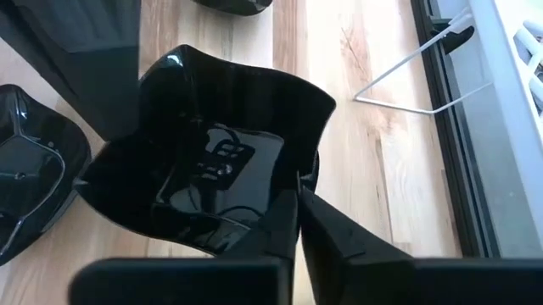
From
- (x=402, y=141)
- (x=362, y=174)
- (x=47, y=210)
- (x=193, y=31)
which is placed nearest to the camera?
(x=47, y=210)

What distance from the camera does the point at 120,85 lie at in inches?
4.35

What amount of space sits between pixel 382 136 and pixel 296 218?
0.268 metres

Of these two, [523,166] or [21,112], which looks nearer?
[523,166]

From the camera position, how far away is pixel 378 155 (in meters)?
0.308

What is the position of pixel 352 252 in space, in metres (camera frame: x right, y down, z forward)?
(0.018, 0.022, 0.060)

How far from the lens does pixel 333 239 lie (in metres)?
0.067

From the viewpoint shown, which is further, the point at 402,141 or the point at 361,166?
the point at 402,141

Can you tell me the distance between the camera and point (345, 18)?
358 mm

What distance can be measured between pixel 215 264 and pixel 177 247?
19.4 cm

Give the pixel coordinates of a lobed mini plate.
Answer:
[212, 157]

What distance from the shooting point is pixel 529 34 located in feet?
0.648

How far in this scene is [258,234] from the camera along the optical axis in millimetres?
69

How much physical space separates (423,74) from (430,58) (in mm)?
24

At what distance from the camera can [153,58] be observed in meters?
0.248

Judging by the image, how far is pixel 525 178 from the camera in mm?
152

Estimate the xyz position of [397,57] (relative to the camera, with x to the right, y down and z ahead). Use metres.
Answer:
(0.171, -0.131, 0.371)

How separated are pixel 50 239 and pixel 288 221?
0.627 feet
